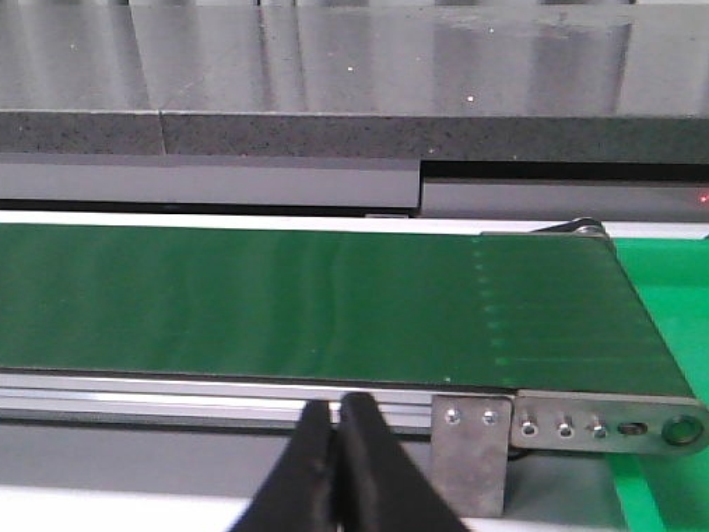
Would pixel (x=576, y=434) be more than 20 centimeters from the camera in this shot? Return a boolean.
true

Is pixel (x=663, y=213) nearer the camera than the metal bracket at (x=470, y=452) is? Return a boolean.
false

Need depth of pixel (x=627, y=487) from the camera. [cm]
29.7 centimeters

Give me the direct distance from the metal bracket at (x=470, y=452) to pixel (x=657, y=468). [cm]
10.7 centimeters

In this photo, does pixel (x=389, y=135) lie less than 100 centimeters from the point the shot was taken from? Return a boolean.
true

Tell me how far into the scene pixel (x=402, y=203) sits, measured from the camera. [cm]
61.6 centimeters

